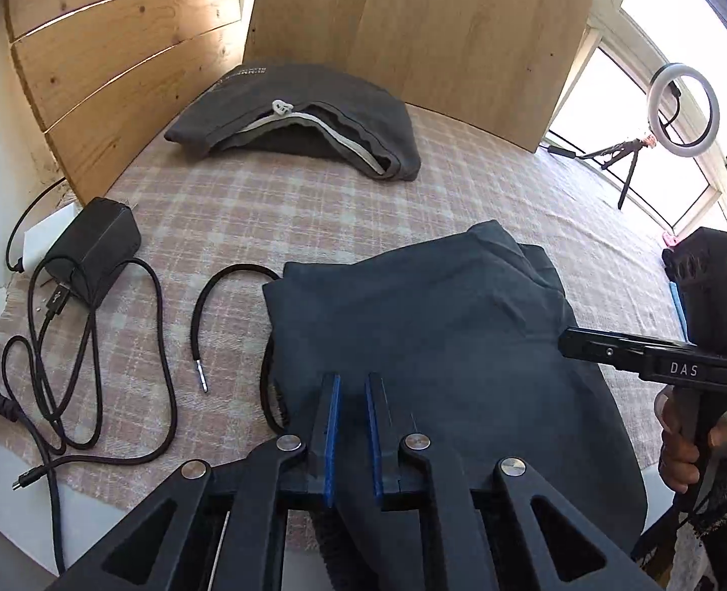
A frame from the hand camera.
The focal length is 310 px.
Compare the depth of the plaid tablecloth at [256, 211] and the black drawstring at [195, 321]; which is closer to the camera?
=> the black drawstring
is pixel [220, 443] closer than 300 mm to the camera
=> yes
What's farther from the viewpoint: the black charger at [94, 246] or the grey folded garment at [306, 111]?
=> the grey folded garment
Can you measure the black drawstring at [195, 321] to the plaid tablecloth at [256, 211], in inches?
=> 4.2 in
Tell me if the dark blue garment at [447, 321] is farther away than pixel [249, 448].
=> yes
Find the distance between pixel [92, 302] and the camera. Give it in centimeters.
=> 14.4 cm
